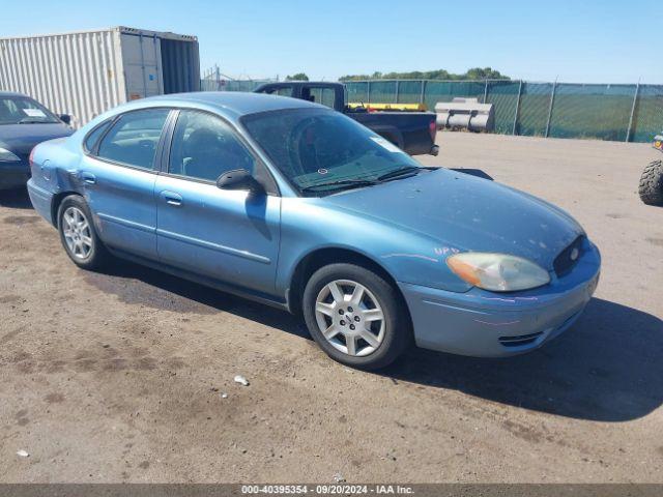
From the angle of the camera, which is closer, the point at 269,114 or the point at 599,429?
the point at 599,429

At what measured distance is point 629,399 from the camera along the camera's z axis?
3.15 metres

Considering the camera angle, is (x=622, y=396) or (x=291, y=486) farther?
(x=622, y=396)

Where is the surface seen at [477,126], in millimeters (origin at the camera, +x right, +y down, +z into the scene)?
(6456, -5399, 23766)

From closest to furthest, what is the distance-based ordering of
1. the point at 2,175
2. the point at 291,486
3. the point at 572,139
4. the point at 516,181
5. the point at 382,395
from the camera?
the point at 291,486
the point at 382,395
the point at 2,175
the point at 516,181
the point at 572,139

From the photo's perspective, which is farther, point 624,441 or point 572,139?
point 572,139

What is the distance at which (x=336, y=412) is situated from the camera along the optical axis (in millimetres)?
3002

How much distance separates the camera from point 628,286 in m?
4.87

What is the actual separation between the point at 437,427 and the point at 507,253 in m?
1.04

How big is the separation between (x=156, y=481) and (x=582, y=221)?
6539mm

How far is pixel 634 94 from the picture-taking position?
21.5 metres

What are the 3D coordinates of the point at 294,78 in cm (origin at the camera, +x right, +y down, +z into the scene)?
(-275, -1274, 4006)

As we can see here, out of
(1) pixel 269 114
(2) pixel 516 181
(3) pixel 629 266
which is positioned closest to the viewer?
(1) pixel 269 114

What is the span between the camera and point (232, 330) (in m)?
3.95

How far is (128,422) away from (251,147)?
190 cm

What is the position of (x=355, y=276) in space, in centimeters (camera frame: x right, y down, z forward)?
(15, 17, 323)

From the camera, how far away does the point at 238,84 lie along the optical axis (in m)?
30.7

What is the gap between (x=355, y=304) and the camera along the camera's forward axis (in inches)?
129

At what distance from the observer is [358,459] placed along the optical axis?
2637 mm

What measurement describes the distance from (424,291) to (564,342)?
1451 millimetres

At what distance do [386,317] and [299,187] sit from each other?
3.40 ft

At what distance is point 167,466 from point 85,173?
2997 mm

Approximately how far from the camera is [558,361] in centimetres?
356
